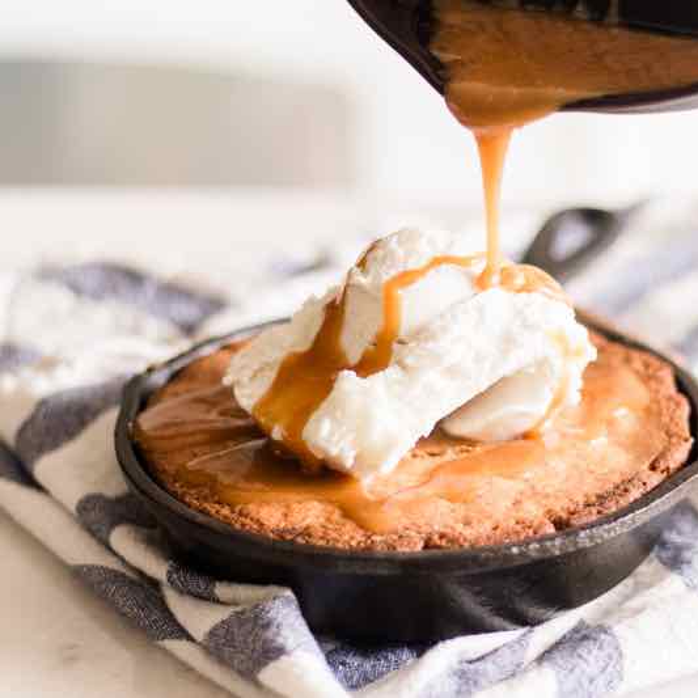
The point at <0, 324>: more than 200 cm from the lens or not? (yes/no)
no
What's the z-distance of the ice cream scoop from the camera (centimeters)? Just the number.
59.5
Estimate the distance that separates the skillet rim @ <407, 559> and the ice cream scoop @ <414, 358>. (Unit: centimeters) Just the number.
6.8
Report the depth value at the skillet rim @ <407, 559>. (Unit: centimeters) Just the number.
55.1
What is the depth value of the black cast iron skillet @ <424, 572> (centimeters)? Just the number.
55.4
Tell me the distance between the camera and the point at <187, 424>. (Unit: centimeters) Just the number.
62.4
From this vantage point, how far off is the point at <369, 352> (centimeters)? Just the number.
61.1
